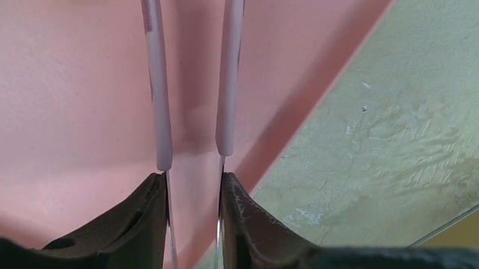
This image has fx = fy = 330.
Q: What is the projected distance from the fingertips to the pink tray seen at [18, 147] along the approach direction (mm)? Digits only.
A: 12
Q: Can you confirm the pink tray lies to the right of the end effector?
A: no
